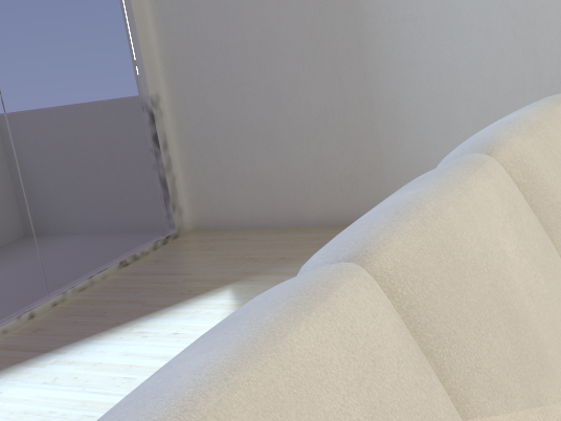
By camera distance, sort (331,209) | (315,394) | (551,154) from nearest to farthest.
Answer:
(315,394) → (551,154) → (331,209)

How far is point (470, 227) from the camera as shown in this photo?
1.34m

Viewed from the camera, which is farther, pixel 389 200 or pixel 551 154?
pixel 551 154

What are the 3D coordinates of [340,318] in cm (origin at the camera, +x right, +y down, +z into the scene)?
(6, 12, 100)

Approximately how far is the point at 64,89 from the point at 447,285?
132 inches

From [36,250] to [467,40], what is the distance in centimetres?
210

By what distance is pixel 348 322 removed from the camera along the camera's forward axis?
1.00 meters

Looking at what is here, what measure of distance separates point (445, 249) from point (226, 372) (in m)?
0.50

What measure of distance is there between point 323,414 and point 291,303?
141mm

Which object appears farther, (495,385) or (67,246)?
(67,246)

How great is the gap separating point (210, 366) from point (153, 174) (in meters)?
4.06

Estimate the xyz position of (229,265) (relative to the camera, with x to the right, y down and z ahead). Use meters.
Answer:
(-0.24, 0.25, 4.29)

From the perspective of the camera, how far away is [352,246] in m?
1.20

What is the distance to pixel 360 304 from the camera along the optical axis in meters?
1.05

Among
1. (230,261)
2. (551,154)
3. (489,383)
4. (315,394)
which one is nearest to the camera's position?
(315,394)

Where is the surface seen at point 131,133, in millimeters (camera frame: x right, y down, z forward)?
(-762, -393, 4708)

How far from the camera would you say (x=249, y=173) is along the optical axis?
4.81 m

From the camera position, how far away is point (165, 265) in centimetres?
447

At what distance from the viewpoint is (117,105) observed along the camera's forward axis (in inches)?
182

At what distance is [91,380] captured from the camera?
3168 millimetres

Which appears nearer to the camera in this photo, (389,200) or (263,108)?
(389,200)

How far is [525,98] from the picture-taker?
4.08 meters

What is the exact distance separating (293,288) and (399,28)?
3.37 m
